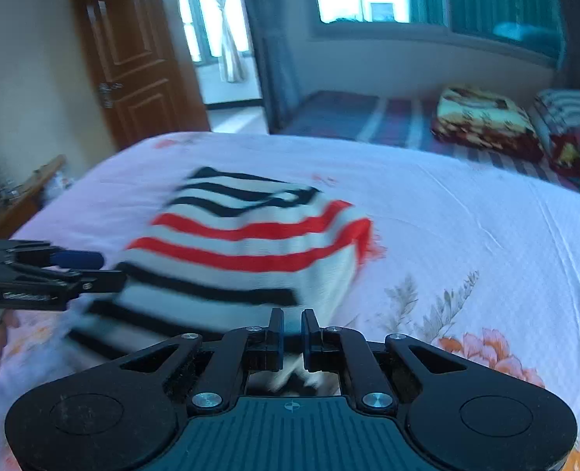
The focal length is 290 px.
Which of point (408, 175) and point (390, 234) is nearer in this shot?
point (390, 234)

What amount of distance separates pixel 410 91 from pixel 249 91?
224.0cm

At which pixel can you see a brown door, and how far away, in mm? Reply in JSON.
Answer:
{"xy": [137, 55], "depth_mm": 1540}

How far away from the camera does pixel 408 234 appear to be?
0.867 ft

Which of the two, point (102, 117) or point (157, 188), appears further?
point (102, 117)

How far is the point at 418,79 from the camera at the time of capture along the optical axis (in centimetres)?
137.1

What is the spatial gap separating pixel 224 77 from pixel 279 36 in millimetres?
1910

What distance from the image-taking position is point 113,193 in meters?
0.398

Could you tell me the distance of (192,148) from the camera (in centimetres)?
49.3

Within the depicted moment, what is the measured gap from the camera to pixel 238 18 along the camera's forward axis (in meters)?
2.622

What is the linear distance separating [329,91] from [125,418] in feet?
6.191

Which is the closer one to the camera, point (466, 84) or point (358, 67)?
point (466, 84)

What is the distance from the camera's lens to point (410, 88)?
4.660 feet

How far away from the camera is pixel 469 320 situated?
184mm

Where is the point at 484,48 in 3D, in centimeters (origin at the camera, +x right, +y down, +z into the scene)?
(108.5, -107.2, 108.1)

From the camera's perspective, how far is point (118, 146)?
1.690 m

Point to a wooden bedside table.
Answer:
(24, 195)

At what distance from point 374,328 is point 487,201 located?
217 millimetres

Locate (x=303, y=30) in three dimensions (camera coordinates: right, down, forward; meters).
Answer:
(0.077, -1.274, 1.448)

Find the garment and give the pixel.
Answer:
(246,249)
